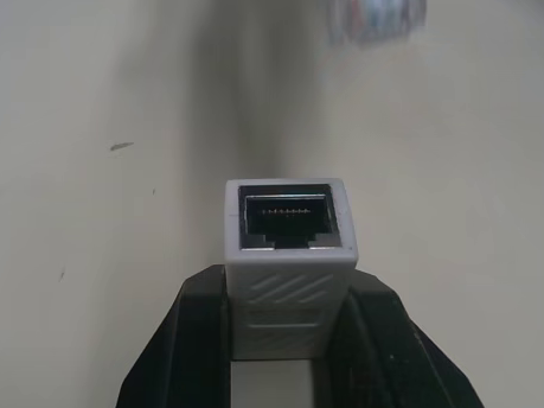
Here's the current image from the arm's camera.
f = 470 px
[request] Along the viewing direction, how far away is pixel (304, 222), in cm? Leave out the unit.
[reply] 8.0
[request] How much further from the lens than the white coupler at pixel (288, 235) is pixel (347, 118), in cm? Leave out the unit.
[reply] 6.8
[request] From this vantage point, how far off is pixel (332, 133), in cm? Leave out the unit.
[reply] 14.2
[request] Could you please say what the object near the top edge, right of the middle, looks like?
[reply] It is a blurry, clear-looking object with touches of blue and red, only partly in view.
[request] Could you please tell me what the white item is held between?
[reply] Two black gripper fingers
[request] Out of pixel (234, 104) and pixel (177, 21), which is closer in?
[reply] pixel (234, 104)
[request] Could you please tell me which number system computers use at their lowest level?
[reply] Binary
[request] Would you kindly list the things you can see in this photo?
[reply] A white network coupler, black gripper fingers, a blurry clear object, a pale surface
